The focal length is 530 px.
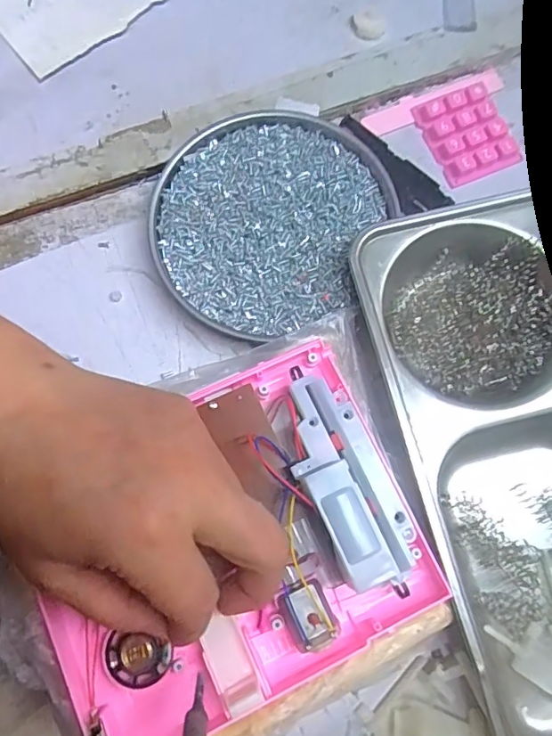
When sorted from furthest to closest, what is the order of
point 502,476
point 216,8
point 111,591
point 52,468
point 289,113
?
point 216,8 → point 289,113 → point 502,476 → point 111,591 → point 52,468

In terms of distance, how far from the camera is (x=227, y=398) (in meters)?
0.26

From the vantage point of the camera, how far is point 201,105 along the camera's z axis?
0.33 metres

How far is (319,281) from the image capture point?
297mm

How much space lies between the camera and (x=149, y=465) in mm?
181

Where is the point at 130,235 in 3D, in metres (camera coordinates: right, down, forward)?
(-0.087, -0.079, 0.318)

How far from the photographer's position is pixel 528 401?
0.27 meters

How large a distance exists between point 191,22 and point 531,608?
399 mm

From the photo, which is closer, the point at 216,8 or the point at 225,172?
the point at 225,172

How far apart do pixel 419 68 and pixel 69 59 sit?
22.2 centimetres

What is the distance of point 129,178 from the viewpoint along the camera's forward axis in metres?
0.32

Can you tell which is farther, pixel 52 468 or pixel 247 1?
pixel 247 1

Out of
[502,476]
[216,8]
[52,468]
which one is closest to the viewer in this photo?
[52,468]

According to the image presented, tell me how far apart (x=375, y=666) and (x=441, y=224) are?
0.714 feet

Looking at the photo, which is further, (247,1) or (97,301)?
(247,1)

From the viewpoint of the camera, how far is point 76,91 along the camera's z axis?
331 millimetres

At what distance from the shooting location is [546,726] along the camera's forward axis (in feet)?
0.83

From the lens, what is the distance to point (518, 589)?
27.2 centimetres

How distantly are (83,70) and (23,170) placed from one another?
3.03 inches

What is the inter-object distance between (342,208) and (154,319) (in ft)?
0.41

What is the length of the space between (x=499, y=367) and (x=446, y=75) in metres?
0.20

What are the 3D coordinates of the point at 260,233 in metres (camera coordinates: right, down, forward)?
(-0.009, -0.078, 0.307)

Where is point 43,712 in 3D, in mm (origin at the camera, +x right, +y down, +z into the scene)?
(-136, 200, 311)
